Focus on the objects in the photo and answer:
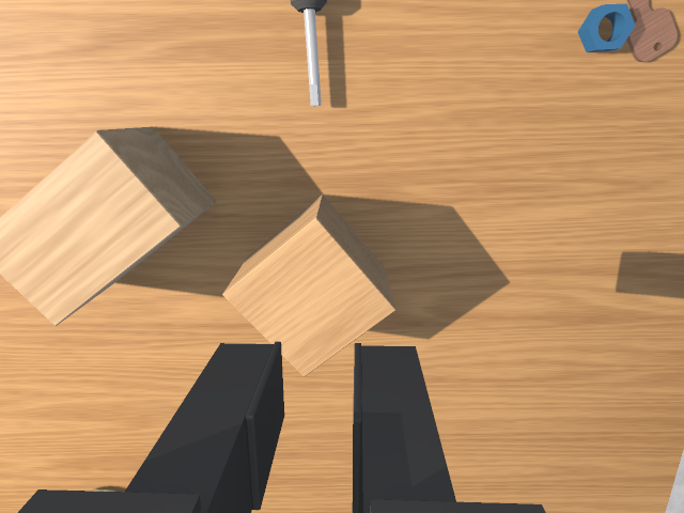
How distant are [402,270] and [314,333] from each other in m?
0.076

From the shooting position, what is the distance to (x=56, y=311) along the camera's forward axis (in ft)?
0.659

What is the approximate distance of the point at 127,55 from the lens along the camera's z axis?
21.7 centimetres

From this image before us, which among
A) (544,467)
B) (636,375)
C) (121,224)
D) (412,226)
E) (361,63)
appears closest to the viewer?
(121,224)

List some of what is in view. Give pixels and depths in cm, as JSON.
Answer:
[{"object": "nut", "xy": [619, 28], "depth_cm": 20.8}, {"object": "key", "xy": [650, 31], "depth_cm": 21.1}, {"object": "block", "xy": [312, 288], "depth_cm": 19.5}]

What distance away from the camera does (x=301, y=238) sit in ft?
0.617

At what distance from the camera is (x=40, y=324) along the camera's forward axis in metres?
0.265

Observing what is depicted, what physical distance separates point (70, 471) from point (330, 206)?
26.7cm

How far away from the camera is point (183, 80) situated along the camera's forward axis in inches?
8.70

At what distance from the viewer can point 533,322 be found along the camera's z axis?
0.866ft

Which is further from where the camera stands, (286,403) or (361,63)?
(286,403)

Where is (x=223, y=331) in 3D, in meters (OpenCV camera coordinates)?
(-0.074, 0.047, 0.267)

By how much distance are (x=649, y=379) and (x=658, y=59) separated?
0.635 feet

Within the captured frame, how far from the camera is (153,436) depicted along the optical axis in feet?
0.958

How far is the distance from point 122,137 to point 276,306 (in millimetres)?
102

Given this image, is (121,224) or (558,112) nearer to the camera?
(121,224)

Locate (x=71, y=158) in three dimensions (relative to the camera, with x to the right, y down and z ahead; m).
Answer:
(-0.113, -0.041, 0.179)

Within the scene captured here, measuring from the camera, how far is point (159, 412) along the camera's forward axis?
0.286 m
